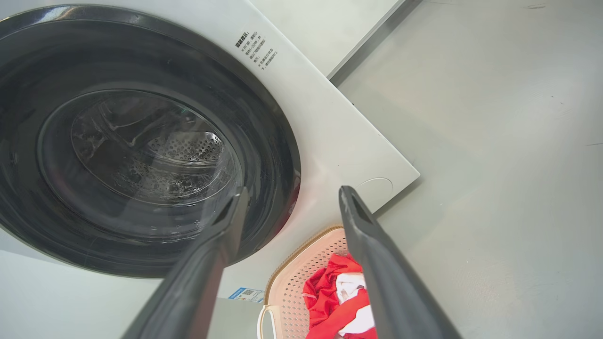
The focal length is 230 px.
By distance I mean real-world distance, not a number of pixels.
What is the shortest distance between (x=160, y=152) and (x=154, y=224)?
6.23 inches

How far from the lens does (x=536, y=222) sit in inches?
14.17

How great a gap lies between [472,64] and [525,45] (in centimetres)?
10.7

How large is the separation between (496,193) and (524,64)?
0.31m

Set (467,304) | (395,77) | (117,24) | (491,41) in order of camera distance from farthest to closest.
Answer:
(395,77) > (491,41) > (467,304) > (117,24)

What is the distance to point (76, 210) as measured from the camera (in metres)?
0.40

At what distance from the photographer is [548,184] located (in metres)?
0.37

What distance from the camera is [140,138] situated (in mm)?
409

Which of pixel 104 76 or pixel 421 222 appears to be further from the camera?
pixel 421 222

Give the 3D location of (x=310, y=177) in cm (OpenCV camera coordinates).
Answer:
(1.7, -2.1, 47.3)

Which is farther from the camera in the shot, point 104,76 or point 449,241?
point 449,241

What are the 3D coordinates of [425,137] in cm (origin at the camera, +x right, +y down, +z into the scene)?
(31.7, -13.0, 59.3)

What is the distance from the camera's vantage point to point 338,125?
0.42 meters

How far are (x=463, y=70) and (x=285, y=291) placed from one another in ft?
2.38

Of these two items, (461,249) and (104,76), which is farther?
(461,249)

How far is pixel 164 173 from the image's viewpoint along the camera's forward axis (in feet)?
1.50

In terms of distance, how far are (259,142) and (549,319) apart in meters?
0.50

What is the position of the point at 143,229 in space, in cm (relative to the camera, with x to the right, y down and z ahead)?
(-33.1, 8.6, 47.8)

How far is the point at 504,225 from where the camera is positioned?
39.3cm

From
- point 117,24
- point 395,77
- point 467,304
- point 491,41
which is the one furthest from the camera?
point 395,77

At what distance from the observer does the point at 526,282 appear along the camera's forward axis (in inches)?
13.37

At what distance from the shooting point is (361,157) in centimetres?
47.4

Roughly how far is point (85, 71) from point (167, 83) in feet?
0.31
